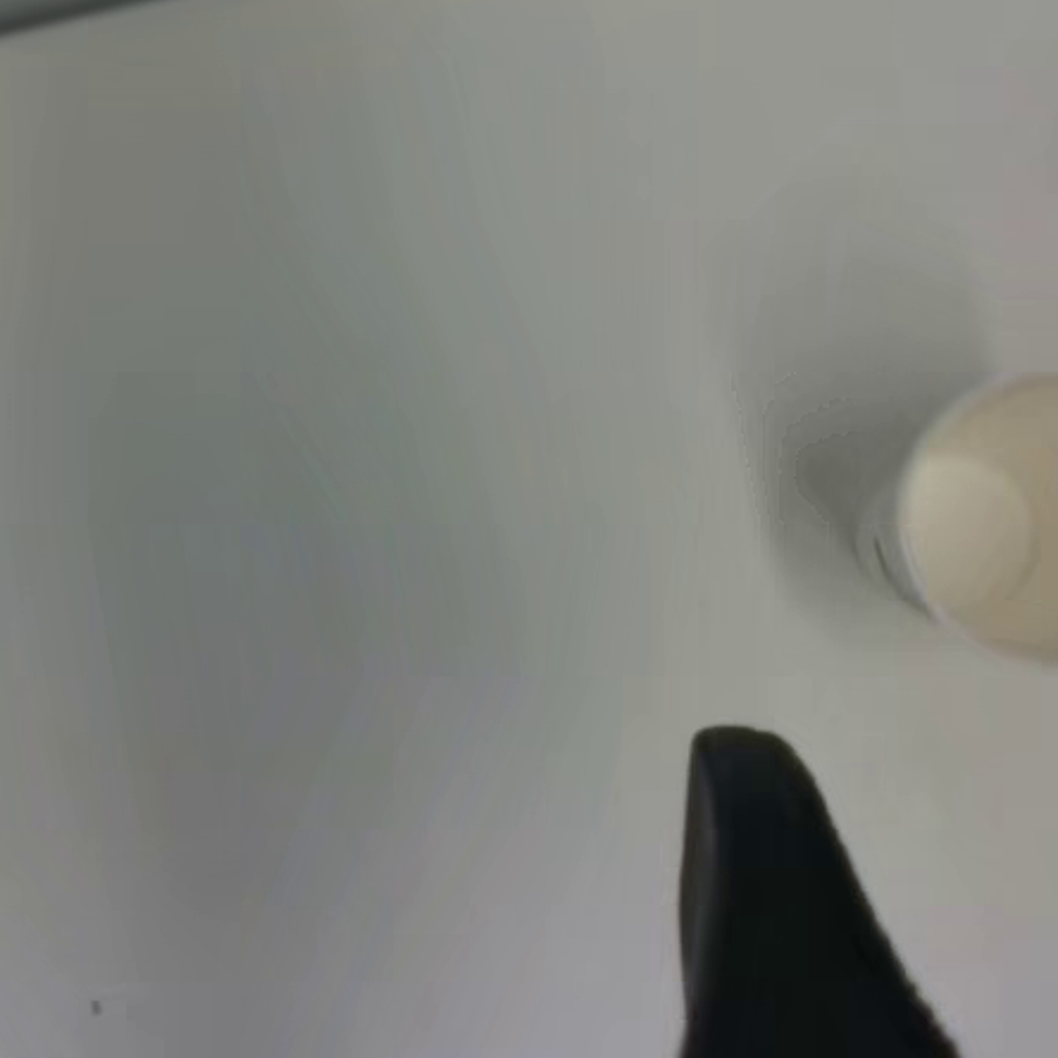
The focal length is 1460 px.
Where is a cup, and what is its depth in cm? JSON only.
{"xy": [1009, 527], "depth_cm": 51.5}
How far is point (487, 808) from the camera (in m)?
0.534
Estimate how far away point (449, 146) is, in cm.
55.5
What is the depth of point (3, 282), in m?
0.567
